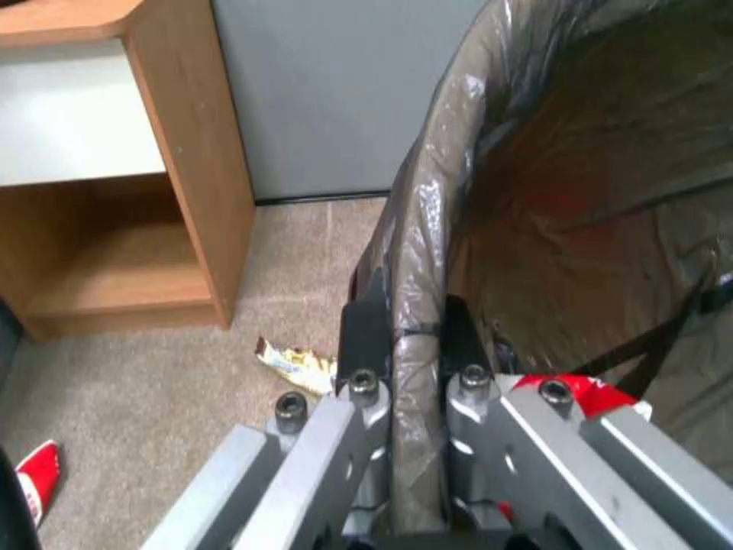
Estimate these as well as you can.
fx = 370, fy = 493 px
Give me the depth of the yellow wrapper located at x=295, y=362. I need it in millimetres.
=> 718 mm
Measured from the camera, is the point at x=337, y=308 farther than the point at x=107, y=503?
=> Yes
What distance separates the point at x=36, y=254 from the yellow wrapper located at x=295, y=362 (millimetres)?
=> 589 mm
